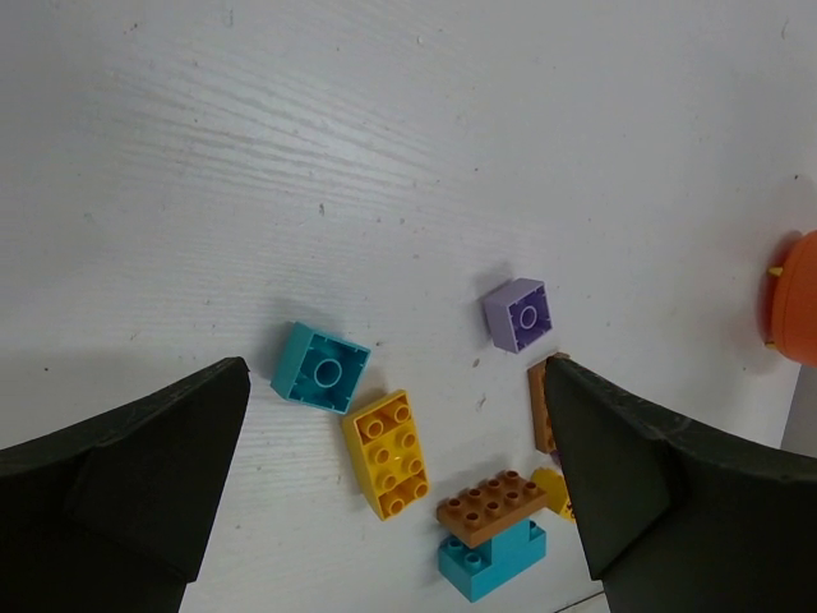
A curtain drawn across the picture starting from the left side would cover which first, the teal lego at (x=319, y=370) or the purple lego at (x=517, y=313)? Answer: the teal lego
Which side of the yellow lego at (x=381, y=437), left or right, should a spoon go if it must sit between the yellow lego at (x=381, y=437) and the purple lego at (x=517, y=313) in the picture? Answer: right
